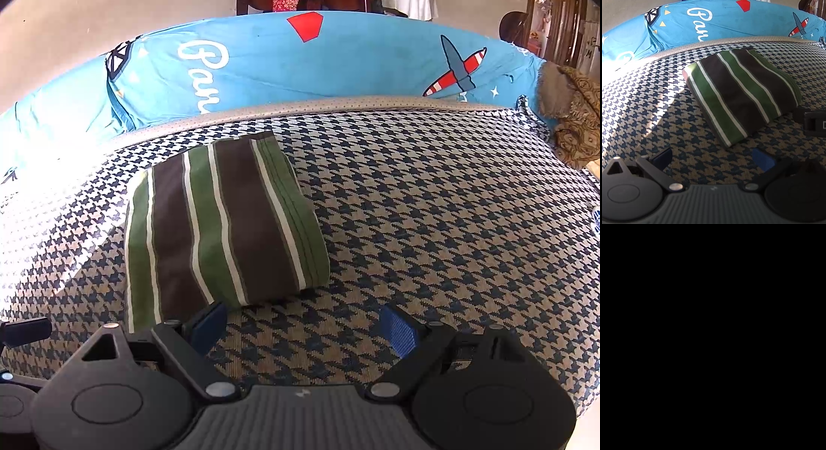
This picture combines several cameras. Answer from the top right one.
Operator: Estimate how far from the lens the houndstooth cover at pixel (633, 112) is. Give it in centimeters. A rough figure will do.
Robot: roughly 25 centimeters
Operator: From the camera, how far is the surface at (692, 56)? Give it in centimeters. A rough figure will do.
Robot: roughly 35 centimeters
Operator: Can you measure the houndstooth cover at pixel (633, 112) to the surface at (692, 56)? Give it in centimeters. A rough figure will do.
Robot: roughly 22 centimeters
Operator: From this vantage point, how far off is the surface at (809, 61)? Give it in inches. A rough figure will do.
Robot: roughly 13 inches
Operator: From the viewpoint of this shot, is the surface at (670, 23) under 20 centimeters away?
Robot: nope
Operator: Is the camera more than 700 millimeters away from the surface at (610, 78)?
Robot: nope
